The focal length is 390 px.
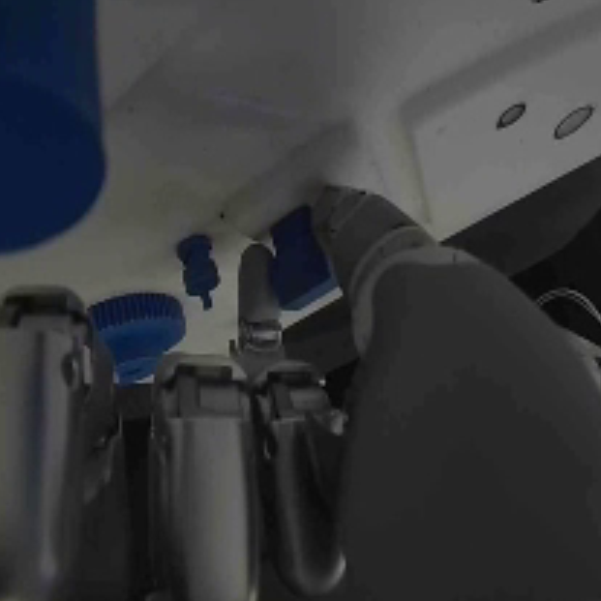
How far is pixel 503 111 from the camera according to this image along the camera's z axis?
12.7 centimetres

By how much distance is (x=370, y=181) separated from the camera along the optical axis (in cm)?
14.4

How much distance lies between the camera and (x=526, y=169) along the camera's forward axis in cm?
19.1

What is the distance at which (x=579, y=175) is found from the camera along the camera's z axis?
26.0cm

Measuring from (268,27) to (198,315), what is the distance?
0.155 m

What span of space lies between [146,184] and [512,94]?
0.408 feet

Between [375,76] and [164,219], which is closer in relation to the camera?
[375,76]

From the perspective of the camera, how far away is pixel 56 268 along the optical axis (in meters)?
0.123

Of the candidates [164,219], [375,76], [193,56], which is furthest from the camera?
[164,219]

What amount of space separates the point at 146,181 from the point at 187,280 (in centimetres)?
4.4

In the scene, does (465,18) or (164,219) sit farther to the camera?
(164,219)

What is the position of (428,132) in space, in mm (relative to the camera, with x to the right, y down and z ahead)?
(43, -47, 125)

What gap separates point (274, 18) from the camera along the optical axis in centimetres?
7.9

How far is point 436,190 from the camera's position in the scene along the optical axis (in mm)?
170

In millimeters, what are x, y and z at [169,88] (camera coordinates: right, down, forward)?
(-31, -40, 85)

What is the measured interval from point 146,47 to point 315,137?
0.071 metres

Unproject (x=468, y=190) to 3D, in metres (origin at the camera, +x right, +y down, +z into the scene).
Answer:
(0.086, -0.047, 0.186)

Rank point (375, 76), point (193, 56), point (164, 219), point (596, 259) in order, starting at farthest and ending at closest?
1. point (596, 259)
2. point (164, 219)
3. point (375, 76)
4. point (193, 56)

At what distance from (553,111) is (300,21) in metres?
0.120

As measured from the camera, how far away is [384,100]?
0.382 feet

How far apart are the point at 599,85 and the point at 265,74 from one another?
0.472 feet

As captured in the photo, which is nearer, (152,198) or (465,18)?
(465,18)

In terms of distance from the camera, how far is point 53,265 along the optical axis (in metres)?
0.121
